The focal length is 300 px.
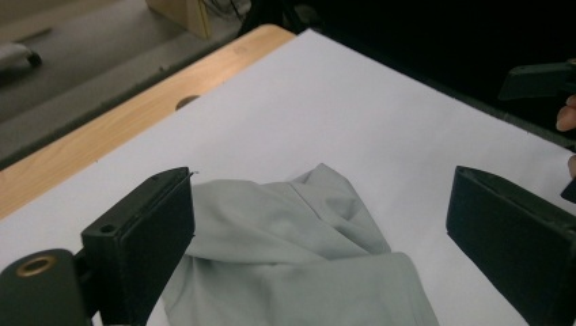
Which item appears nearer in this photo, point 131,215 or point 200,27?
point 131,215

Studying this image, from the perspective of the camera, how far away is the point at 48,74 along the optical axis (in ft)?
4.51

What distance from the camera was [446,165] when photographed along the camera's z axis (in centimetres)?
34.8

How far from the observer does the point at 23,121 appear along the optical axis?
1.20 metres

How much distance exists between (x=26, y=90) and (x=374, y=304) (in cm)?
170.4

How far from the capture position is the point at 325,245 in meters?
0.22

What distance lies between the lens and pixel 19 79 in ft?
4.43

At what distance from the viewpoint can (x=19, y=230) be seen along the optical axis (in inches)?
11.92

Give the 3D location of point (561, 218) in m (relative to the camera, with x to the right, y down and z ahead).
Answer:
(0.058, 0.012, 0.061)

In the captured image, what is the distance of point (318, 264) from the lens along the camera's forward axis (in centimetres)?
19.7

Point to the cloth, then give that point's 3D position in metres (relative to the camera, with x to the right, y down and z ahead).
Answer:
(299, 258), at (0.009, 0.066, 0.200)

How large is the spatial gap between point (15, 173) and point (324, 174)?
0.39 metres

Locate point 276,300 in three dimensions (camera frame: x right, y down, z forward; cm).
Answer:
(-0.7, 8.9, 18.9)

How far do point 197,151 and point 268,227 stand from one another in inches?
7.22

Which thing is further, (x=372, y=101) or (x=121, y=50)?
(x=121, y=50)

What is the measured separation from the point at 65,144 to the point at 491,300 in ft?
1.71

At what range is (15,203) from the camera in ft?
1.12

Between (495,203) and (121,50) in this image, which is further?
(121,50)
